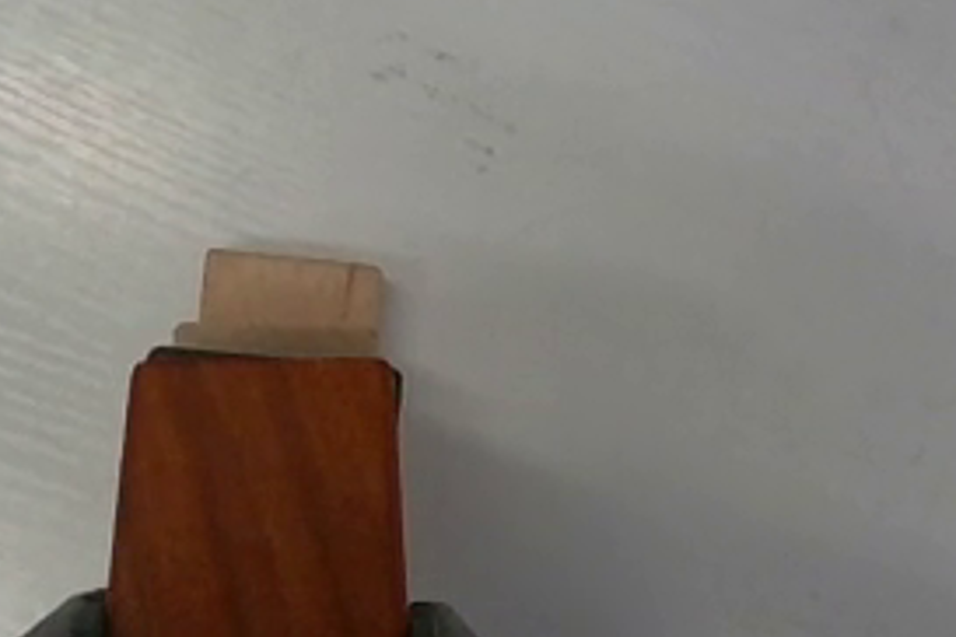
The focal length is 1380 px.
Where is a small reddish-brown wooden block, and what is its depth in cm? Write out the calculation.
Pixel: (260, 502)
Edges: (117, 519), (400, 519)
Size in the image = 400 − 117 = 283 px
Actual size ≈ 2.9 cm
Depth = focal length × actual size / size in the image = 1380 × 2.9 / 283 = 14.1 cm
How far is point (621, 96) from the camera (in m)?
0.244
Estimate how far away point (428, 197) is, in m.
0.245
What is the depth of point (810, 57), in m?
0.243
